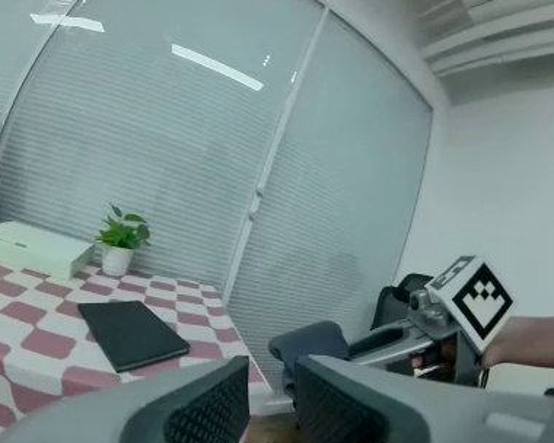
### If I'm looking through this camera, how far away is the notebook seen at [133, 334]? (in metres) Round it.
About 0.33 m.

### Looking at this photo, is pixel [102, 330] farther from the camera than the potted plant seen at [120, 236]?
No.

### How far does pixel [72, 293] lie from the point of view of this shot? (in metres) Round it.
About 0.38 m.

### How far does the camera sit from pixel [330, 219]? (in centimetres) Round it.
About 112 cm.

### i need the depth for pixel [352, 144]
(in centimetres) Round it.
About 116 cm.

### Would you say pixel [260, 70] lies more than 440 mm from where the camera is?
Yes.

